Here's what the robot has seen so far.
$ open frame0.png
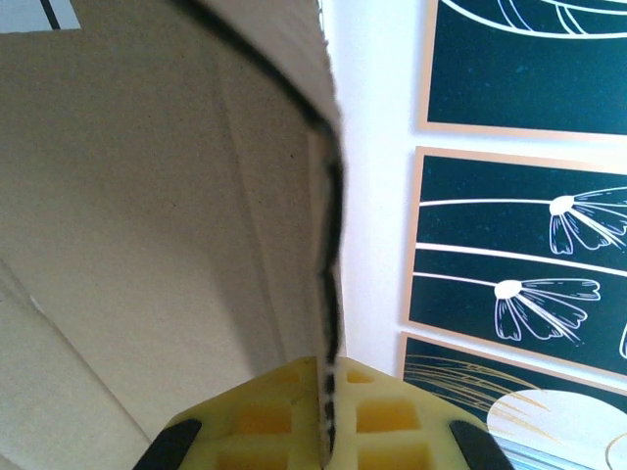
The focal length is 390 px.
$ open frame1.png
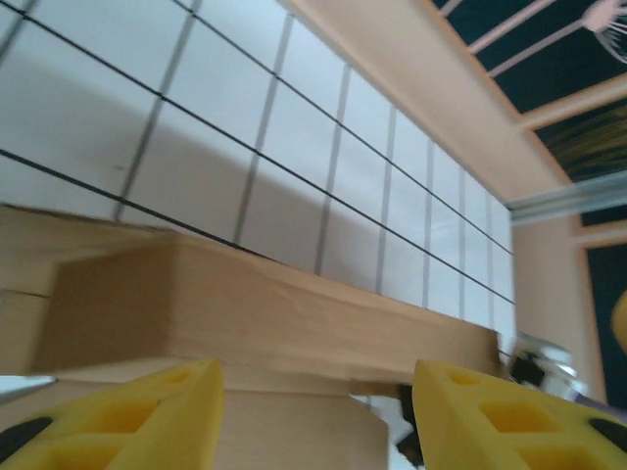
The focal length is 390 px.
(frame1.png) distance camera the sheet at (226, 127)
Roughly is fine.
approx. 36 centimetres
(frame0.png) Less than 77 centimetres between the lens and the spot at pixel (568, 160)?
yep
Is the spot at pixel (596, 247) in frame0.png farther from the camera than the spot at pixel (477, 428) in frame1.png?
yep
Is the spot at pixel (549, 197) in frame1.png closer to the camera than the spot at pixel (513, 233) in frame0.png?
nope
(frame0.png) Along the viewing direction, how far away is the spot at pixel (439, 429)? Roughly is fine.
approx. 6 centimetres
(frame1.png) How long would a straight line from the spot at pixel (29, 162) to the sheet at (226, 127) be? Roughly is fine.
approx. 16 centimetres
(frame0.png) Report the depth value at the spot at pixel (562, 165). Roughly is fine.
approx. 43 centimetres
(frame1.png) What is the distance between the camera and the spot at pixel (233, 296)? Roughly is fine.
approx. 15 centimetres
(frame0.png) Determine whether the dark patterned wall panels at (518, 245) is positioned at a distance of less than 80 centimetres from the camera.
yep
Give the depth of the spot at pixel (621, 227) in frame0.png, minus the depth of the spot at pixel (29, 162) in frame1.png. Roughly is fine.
19 centimetres
